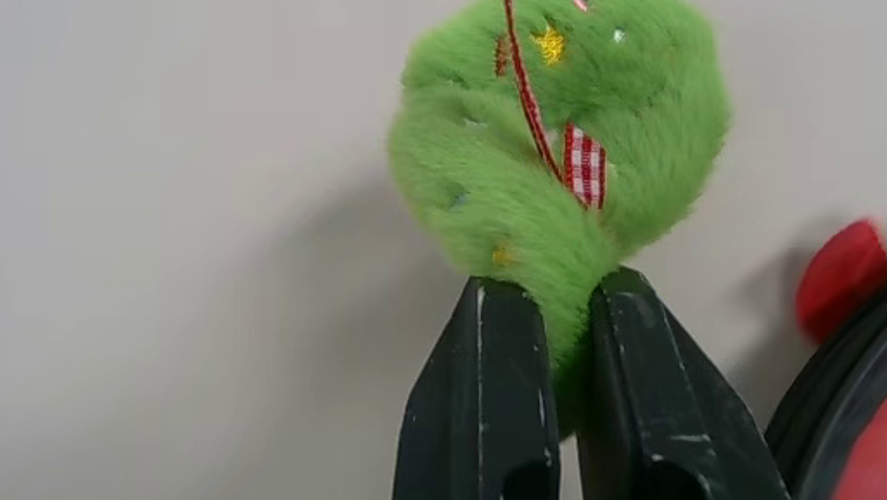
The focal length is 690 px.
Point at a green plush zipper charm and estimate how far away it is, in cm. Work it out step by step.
Position in the image: (557, 134)
Edges: (404, 94), (664, 231)
Span in pixels = sqrt((664 - 404)^2 + (231 - 94)^2) = 294 px
Physical span ≈ 4.5 cm
Depth = focal length * physical span / span in pixels = 690 * 4.5 / 294 = 10.6 cm
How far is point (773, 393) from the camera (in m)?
0.143
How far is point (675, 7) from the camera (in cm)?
10.9
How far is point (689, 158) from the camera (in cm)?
10.1
